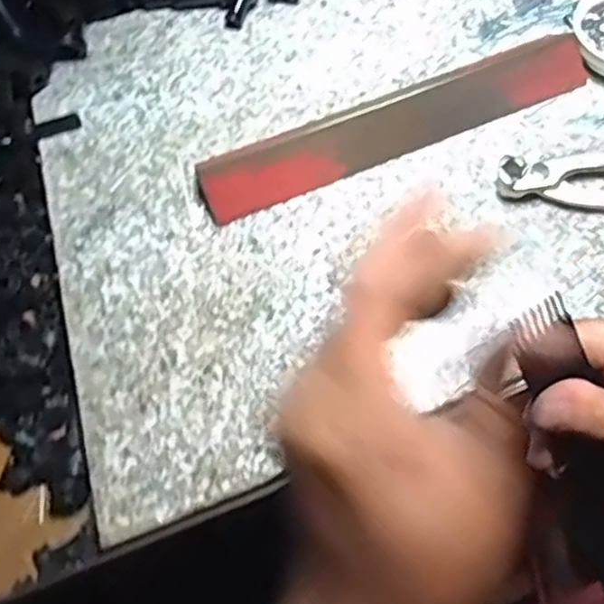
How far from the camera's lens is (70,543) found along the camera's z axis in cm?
41.0

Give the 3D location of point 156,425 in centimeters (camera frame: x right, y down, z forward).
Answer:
(-7.3, 6.2, 40.5)

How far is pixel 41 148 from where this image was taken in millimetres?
492

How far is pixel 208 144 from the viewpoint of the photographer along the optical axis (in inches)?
18.58

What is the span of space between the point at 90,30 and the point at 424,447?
0.453 m

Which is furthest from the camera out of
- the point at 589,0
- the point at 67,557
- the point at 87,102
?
the point at 87,102

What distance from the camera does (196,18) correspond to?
0.524m

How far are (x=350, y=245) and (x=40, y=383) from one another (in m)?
0.190

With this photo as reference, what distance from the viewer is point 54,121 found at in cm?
49.7

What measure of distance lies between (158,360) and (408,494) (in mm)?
253

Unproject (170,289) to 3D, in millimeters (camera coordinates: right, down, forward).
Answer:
(-75, -10, 436)

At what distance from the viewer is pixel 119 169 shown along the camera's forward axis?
1.557 ft

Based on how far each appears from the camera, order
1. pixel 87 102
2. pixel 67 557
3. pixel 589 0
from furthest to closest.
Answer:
1. pixel 87 102
2. pixel 589 0
3. pixel 67 557

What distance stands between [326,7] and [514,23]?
0.463ft

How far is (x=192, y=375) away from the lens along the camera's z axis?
41.3 cm

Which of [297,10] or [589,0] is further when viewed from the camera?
[297,10]

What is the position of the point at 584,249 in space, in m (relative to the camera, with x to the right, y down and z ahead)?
(0.166, -0.030, 0.403)

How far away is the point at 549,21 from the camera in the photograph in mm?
473

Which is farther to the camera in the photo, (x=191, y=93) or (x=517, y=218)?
(x=191, y=93)

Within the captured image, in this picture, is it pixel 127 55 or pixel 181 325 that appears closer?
pixel 181 325

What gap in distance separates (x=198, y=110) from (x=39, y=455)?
0.746 feet

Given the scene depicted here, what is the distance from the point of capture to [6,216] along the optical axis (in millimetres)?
490

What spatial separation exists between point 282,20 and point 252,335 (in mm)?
244
